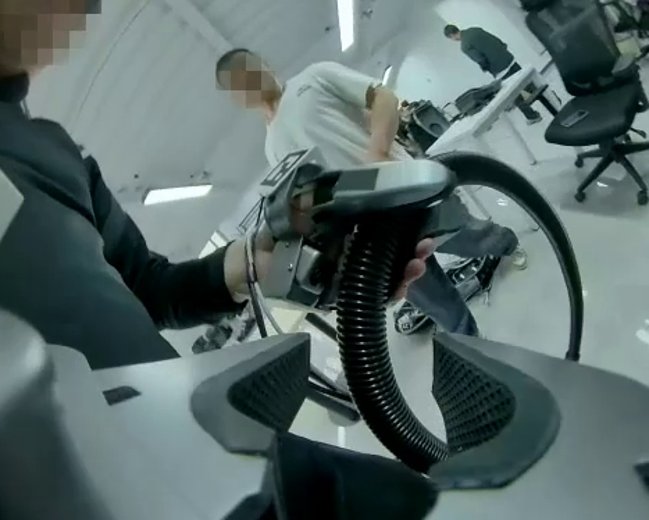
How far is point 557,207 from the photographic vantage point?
791 mm

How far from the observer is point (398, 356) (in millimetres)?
1325

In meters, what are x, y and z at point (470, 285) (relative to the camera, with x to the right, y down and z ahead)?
(0.848, 0.175, 1.060)

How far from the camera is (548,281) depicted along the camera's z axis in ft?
2.261

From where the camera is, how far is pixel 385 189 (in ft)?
0.395

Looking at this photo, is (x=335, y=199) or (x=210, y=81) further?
(x=210, y=81)

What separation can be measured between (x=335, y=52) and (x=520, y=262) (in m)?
4.095

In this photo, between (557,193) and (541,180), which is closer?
(557,193)

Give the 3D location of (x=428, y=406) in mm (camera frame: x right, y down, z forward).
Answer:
(488, 764, 889)

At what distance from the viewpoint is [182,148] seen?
7.623 ft

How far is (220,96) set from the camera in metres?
2.051

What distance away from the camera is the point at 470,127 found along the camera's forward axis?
2.586 ft

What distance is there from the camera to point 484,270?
105.0cm

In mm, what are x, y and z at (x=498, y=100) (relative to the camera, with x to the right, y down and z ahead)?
(925, -865, 705)

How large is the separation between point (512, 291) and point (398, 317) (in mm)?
753

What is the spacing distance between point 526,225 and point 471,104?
0.889 meters

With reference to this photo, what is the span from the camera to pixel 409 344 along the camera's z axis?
1.318m

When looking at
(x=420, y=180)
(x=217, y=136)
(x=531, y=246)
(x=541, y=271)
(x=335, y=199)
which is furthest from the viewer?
(x=217, y=136)

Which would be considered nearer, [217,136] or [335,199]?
[335,199]

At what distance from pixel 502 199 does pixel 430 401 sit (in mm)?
1655

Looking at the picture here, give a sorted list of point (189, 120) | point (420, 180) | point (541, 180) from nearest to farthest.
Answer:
point (420, 180), point (541, 180), point (189, 120)

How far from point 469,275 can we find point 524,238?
18.02 inches

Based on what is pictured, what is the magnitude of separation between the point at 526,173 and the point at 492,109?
101.2 cm
